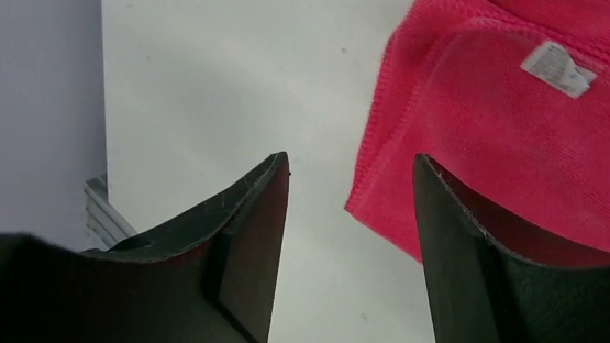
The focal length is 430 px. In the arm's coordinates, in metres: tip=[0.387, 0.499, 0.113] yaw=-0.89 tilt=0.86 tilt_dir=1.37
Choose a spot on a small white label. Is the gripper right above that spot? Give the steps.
Small white label: at (549, 63)
Where the gripper would land: (446, 116)
Offset right in the image ≈ 0.046 m
Offset up in the image ≈ 0.031 m
Image right, in the arm's axes = (cos(yaw), sin(yaw)) = (cos(-0.89), sin(-0.89)) = (0.629, -0.777)
Image up, in the arm's axes = (-sin(yaw), cos(yaw)) = (0.777, 0.629)
Move = offset right × image right + offset up × image up = 0.046 × (0.629, -0.777) + 0.031 × (0.777, 0.629) = (0.053, -0.016) m
New position = tip + move = (0.387, 0.499) + (0.053, -0.016) = (0.440, 0.483) m
Length of the move = √(0.053² + (-0.016)²) = 0.055 m
Lined up (within 0.02 m)? 0.055 ≥ 0.02, so no
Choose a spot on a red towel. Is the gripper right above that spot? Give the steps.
Red towel: at (588, 154)
Where the gripper would land: (446, 116)
Offset right in the image ≈ 0.063 m
Offset up in the image ≈ -0.007 m
Image right, in the arm's axes = (cos(yaw), sin(yaw)) = (cos(-0.89), sin(-0.89)) = (0.629, -0.777)
Image up, in the arm's axes = (-sin(yaw), cos(yaw)) = (0.777, 0.629)
Move = offset right × image right + offset up × image up = 0.063 × (0.629, -0.777) + (-0.007) × (0.777, 0.629) = (0.034, -0.053) m
New position = tip + move = (0.387, 0.499) + (0.034, -0.053) = (0.421, 0.446) m
Length of the move = √(0.034² + (-0.053)²) = 0.063 m
Lined up (within 0.02 m)? 0.063 ≥ 0.02, so no
